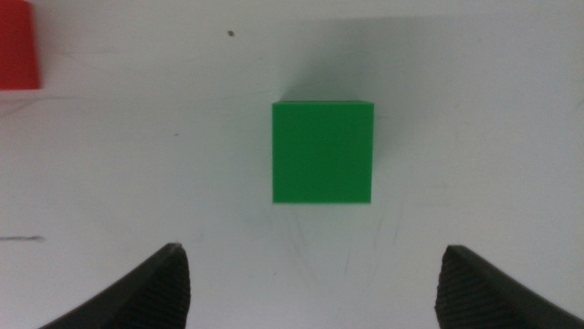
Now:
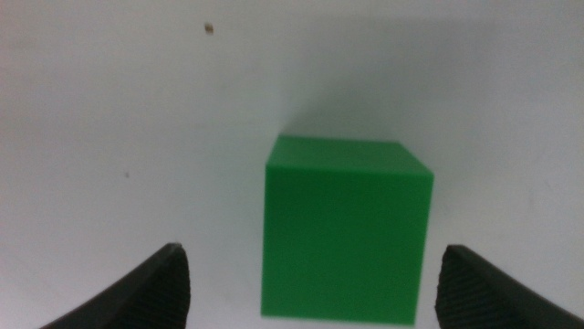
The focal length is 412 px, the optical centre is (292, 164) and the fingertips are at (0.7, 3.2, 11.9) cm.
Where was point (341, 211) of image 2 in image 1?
[320, 130]
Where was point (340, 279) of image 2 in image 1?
[322, 174]
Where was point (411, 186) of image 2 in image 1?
[362, 114]
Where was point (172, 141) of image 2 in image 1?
[208, 110]
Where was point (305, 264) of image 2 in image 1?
[300, 166]
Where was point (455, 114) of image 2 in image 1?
[397, 79]
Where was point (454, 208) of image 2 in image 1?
[403, 144]
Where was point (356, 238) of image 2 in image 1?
[330, 147]
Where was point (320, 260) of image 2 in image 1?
[309, 162]
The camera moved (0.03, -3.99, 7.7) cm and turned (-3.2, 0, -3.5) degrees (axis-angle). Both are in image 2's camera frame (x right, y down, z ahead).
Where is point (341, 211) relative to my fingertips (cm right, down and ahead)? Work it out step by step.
In image 1: (320, 130)
Lens distortion: small
With the camera's turn undone = (320, 130) rotated by (3.2, 0, 3.5) degrees = (323, 109)
Shift in y = 109 − 211 = -102 px
Pixels from centre = 109 − 164 = -55 px
Depth = (focal length × move down − pixels from centre × move ahead) ÷ shift = (412 × (-3.99) − (-55) × 7.7) ÷ (-102) = (-1643.88 − (-423.5)) ÷ (-102) = -1220.38 ÷ (-102) = 12.0 cm
Right of the camera = (x − centre x) × depth ÷ focal length = (341 − 292) × 12.0 ÷ 412 = 1.4 cm
Down from the camera = (y − centre y) × depth ÷ focal length = (211 − 164) × 12.0 ÷ 412 = 1.4 cm
Offset = (right, down, depth) − fingertips = (1.4, 1.4, 12.0) − (0.7, 3.2, 11.9) = (0.7, -1.8, 0.1) cm
If I closed now, would that point be between the fingertips? maybe
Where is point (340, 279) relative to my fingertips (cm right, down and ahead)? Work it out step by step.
In image 1: (322, 174)
Lens distortion: small
With the camera's turn undone = (322, 174) rotated by (3.2, 0, 3.5) degrees = (322, 153)
Shift in y = 153 − 279 = -126 px
Pixels from centre = 153 − 164 = -11 px
Depth = (focal length × move down − pixels from centre × move ahead) ÷ shift = (412 × (-3.99) − (-11) × 7.7) ÷ (-126) = (-1643.88 − (-84.7)) ÷ (-126) = -1559.18 ÷ (-126) = 12.4 cm
Right of the camera = (x − centre x) × depth ÷ focal length = (340 − 292) × 12.4 ÷ 412 = 1.4 cm
Down from the camera = (y − centre y) × depth ÷ focal length = (279 − 164) × 12.4 ÷ 412 = 3.5 cm
Offset = (right, down, depth) − fingertips = (1.4, 3.5, 12.4) − (0.7, 3.2, 11.9) = (0.7, 0.3, 0.5) cm
If I closed now, would that point be between the fingertips? yes
